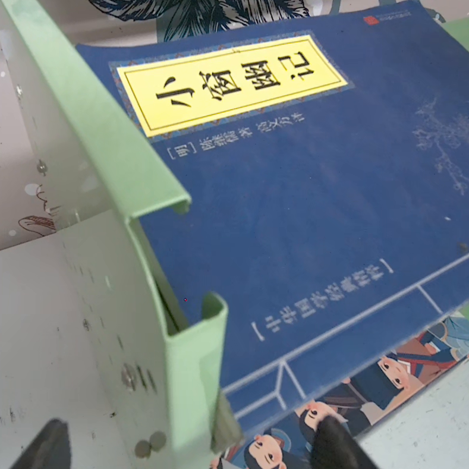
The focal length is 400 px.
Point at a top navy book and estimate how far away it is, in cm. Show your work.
Pixel: (380, 178)
Endpoints: (268, 23), (447, 314)
Apparent size = sqrt((447 - 268)^2 + (314 - 23)^2) = 342 px
True size: about 13.0 cm
Depth = focal length * true size / apparent size = 400 * 13.0 / 342 = 15.2 cm
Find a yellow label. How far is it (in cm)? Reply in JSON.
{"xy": [189, 91], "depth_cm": 15.2}
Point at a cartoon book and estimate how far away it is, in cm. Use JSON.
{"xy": [265, 465], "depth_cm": 22.8}
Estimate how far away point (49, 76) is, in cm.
10.4
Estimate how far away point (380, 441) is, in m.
0.381
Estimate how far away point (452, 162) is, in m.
0.150
